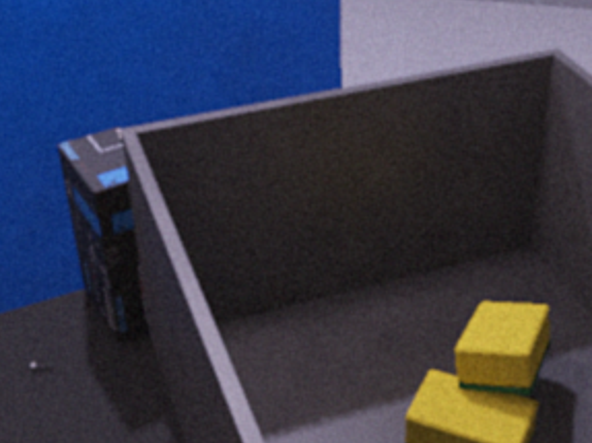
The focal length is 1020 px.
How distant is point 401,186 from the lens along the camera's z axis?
0.933 metres

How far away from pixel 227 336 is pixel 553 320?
11.88 inches

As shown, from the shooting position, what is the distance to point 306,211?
0.913 metres

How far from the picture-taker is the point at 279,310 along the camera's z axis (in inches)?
37.98

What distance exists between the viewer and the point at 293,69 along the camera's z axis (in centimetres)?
131.3

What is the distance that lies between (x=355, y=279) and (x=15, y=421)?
1.089ft

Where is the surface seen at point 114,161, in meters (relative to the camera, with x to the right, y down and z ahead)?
(-0.155, -0.051, 0.879)

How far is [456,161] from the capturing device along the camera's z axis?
3.077 ft

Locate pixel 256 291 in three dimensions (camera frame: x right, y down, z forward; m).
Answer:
(-0.036, 0.065, 0.946)

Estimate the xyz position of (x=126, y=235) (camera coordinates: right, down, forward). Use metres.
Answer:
(-0.145, 0.012, 0.880)

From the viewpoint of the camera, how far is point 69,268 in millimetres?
1330

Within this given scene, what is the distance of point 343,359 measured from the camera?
90.7 centimetres

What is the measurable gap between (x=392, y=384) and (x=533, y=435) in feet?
0.415

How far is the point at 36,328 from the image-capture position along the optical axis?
3.151 feet

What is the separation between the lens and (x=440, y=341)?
92.2 cm
